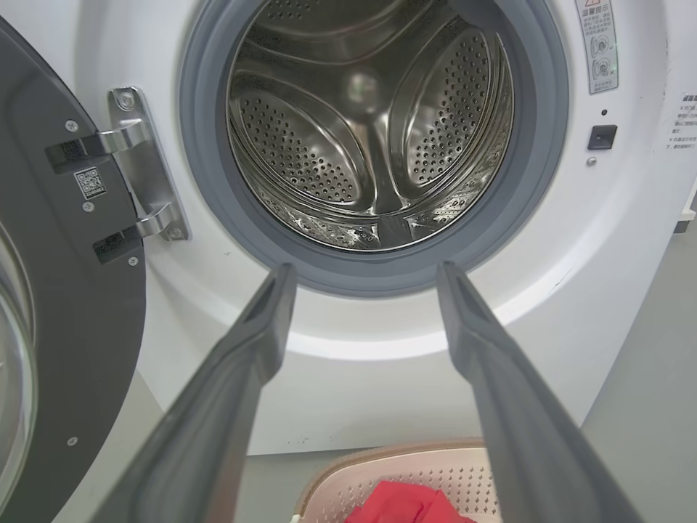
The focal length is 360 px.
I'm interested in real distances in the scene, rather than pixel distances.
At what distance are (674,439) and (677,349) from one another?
22.3cm

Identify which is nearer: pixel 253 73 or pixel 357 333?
pixel 357 333

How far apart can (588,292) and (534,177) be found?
0.15 meters

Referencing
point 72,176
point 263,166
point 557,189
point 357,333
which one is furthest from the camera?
point 263,166

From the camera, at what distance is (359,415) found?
50.0cm

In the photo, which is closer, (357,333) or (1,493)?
(1,493)

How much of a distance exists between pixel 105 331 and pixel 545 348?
0.46 metres

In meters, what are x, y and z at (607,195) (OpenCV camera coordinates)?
(0.257, -0.066, 0.331)

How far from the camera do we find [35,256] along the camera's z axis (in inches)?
9.84

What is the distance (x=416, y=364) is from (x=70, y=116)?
0.41 metres

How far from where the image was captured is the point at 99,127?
0.30 metres

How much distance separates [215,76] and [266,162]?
44.2 cm

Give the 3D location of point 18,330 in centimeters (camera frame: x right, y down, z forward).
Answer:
(-17.1, 3.6, 19.0)

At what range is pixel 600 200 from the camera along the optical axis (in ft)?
1.10

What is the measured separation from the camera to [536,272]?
0.39 meters

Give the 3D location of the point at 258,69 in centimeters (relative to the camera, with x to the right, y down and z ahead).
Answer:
(-16.0, -34.0, 62.7)

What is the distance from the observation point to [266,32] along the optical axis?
22.98 inches

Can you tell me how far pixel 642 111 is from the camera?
0.28 m

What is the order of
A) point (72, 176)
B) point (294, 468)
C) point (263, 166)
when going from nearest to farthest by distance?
point (72, 176) < point (294, 468) < point (263, 166)

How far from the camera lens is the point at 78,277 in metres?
0.28

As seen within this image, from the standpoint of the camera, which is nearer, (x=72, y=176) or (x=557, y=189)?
(x=72, y=176)

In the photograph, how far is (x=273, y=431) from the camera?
0.52m

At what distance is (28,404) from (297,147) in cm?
60.5
